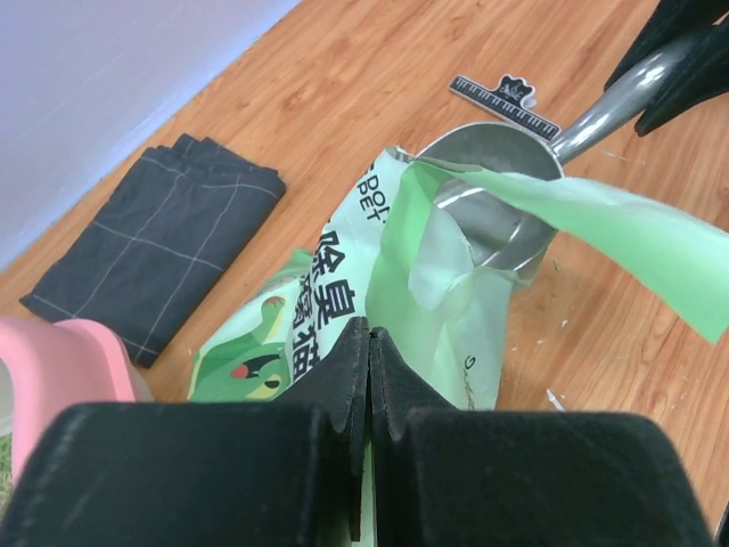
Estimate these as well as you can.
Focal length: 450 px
Query: Using depth, how far is point <206, 139> from point <182, 81> in centimeters? Round it.
Result: 14 cm
Query: Say the depth of point <46, 45>. Report lengths in centimeters. Round it.
Result: 49 cm
Query: From point <162, 271>, how far is point <459, 269> in centimeters? Round it.
Result: 34 cm
Query: Are the camera and point <206, 139> separated by more than 100 cm?
Result: No
Query: Could you tell me how far apart point <147, 179> and point <6, 194> really are in centimeters? Round it.
Result: 17 cm
Query: Let me know the depth of point <6, 194>. Report lengths in centimeters. Round it.
Result: 52 cm
Query: How far from the camera would you say point <147, 179> is in centimeters? Round it.
Result: 51 cm
